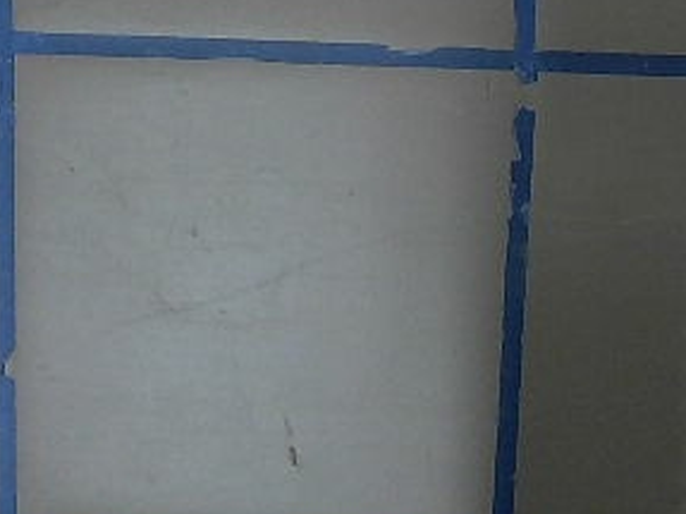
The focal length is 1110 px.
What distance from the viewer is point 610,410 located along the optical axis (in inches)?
20.99

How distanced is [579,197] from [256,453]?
0.198 meters

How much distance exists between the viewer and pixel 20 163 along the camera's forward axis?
0.523m

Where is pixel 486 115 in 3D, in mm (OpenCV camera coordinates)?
(66, -65, 505)

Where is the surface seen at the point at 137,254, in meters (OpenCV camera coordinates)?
(-0.096, -0.002, 0.529)

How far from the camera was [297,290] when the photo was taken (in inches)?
20.81

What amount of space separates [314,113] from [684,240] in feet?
0.601

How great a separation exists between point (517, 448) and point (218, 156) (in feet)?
0.655

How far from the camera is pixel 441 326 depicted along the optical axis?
1.734 feet

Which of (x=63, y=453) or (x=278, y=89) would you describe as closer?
(x=278, y=89)

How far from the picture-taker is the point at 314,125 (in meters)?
0.510

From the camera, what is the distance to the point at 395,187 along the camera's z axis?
1.690 ft

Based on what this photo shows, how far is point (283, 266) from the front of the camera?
0.526 meters

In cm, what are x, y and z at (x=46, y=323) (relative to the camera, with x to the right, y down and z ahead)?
(-14.0, 3.1, 53.9)

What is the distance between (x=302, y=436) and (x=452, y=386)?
7.7 centimetres

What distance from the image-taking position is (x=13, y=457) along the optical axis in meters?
0.555

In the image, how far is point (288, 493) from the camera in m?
0.552

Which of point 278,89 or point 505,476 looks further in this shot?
point 505,476

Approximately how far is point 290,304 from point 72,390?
0.370 feet

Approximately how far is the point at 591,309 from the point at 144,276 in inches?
8.33

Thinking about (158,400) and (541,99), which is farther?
(158,400)
